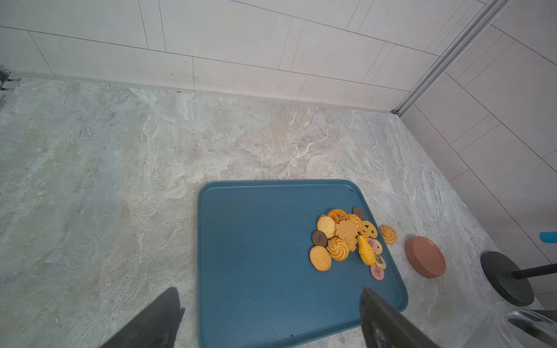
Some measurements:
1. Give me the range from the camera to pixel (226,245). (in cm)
approximately 32.6 centimetres
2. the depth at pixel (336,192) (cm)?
approximately 45.7 centimetres
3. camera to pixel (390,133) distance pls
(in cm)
approximately 67.2 centimetres
